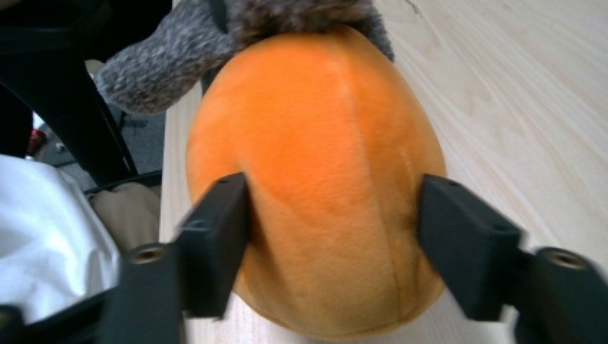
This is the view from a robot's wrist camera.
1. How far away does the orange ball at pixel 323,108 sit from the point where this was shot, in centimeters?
8.5
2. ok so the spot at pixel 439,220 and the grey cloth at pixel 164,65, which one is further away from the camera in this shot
grey cloth at pixel 164,65
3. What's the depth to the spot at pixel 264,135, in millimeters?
87
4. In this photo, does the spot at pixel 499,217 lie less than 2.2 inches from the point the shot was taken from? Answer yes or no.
no
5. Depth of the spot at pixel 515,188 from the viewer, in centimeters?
19.4
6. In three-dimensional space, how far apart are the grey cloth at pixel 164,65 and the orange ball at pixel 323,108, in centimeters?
9.3
